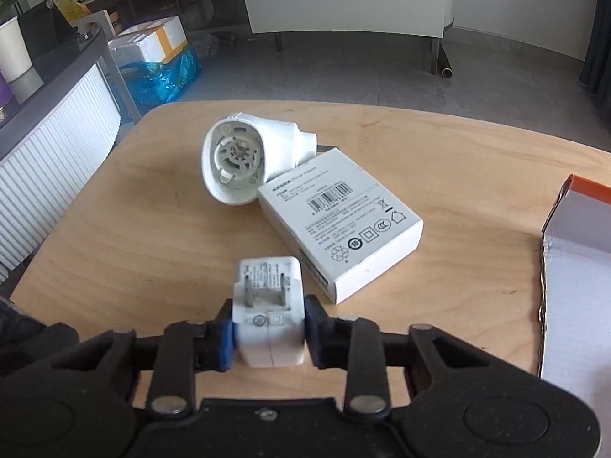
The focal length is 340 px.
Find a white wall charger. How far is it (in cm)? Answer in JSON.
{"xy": [270, 315], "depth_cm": 11.5}
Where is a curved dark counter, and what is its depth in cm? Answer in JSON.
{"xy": [52, 78], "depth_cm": 37.2}
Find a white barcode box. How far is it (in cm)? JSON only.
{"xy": [344, 224], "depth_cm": 16.8}
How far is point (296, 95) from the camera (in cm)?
104.6
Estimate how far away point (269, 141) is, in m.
0.189
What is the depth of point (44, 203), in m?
0.459
